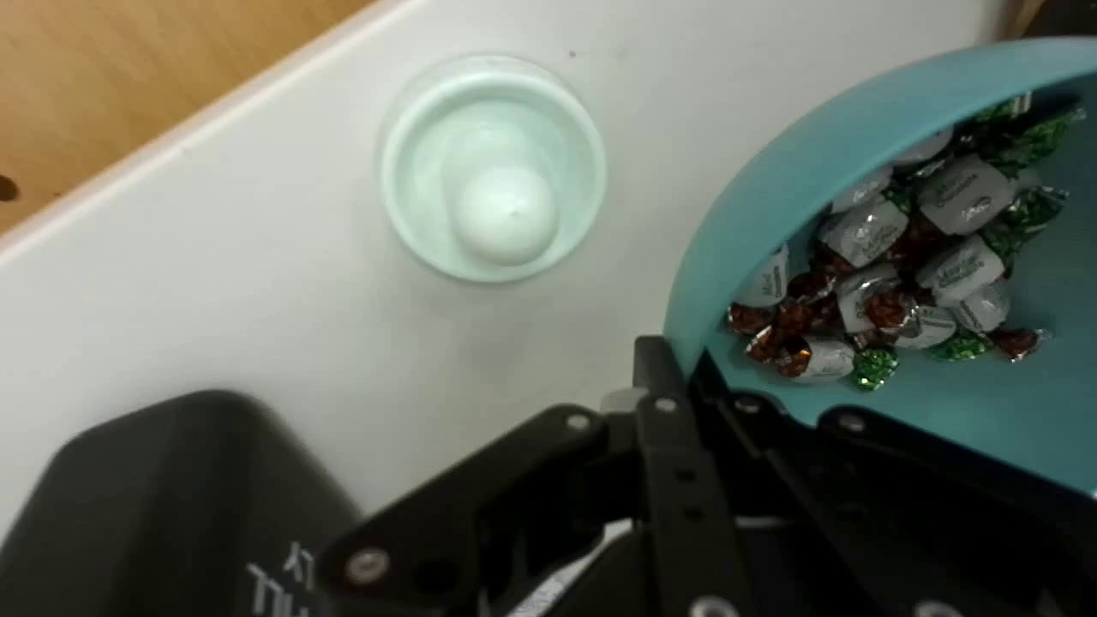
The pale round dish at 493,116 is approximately 10.0cm in width.
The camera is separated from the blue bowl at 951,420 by 23.8cm.
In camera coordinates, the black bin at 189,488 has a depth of 27.1cm.
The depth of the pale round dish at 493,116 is 26.9cm.
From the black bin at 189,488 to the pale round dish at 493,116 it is 20.7cm.
